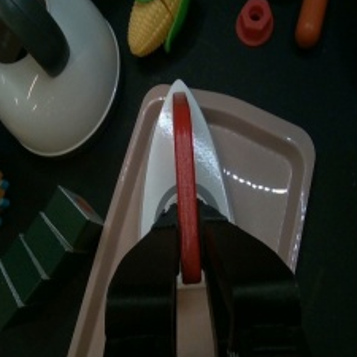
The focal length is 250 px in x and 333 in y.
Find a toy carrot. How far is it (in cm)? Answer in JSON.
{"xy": [313, 10], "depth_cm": 20.1}
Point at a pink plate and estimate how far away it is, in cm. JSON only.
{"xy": [123, 221], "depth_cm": 21.4}
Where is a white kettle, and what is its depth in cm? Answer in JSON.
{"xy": [41, 70], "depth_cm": 18.4}
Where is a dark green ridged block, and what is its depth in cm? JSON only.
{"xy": [35, 261], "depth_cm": 18.9}
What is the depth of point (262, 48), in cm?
22.1
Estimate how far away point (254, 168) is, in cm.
20.4
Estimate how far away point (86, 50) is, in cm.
19.8
